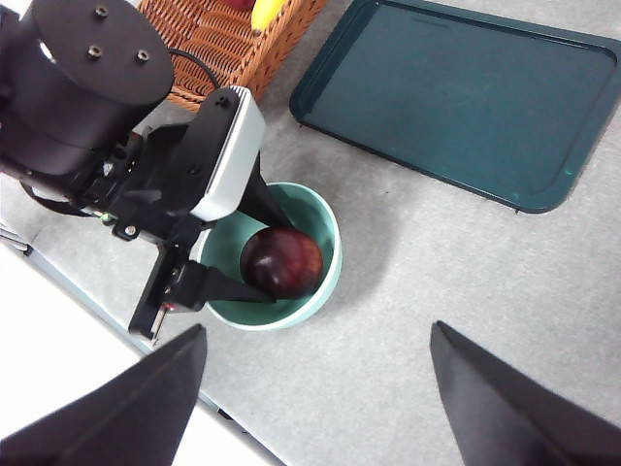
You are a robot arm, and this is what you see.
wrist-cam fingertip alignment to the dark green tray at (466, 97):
Right 13 centimeters, up 4 centimeters.
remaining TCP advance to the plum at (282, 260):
18 centimeters.
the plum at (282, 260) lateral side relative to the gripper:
Left.
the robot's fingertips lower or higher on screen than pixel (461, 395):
Higher.
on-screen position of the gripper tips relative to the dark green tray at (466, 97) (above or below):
Below.
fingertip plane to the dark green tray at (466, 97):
30 centimeters.
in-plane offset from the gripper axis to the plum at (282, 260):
Left 3 centimeters, down 6 centimeters.
